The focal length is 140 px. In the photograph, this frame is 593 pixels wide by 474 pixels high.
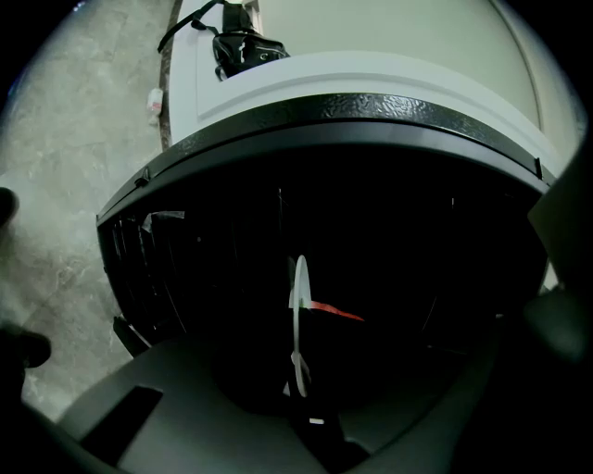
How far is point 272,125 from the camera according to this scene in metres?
0.064

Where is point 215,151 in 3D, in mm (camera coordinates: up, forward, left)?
(56, 74, 52)

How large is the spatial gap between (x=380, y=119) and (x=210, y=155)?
0.103 metres

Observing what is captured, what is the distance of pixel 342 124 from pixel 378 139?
0.020 meters

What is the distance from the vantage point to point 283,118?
2.44 inches

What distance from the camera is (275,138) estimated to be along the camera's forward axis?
66 mm

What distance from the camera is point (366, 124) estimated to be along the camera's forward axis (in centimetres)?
5.6

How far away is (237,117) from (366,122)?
0.075 meters

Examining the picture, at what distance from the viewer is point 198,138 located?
74 mm

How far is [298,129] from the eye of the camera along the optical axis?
0.205 feet

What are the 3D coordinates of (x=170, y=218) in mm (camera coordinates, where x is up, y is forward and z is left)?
(34, 190, 216)

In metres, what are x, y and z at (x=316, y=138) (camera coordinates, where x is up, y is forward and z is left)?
(0.052, 0.063, -0.010)

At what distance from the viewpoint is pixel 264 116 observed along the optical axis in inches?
2.50

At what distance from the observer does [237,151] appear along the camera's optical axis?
0.073 meters

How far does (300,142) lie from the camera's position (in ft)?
0.214
